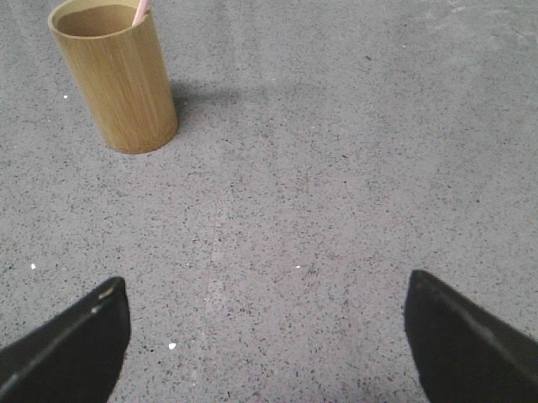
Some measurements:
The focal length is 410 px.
What planar nudge makes the fingers point straight at the bamboo holder seen at [113, 58]?
Left 5.0 inches, up 2.1 inches.
Along the approach vector, what's the offset from the TCP to the bamboo holder seen at [113, 58]?
9.8 inches.
